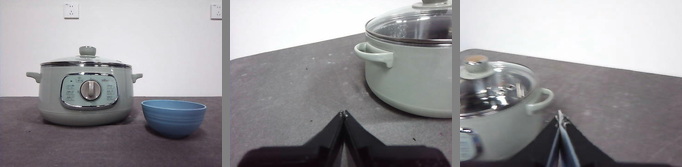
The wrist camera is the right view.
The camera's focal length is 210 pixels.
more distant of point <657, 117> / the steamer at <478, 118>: point <657, 117>
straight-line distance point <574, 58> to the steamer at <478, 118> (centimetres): 60.6
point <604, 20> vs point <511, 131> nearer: point <511, 131>
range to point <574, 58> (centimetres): 89.4
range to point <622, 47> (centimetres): 80.0
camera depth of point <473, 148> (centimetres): 34.2
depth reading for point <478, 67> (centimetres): 40.1
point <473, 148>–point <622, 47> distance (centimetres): 63.1
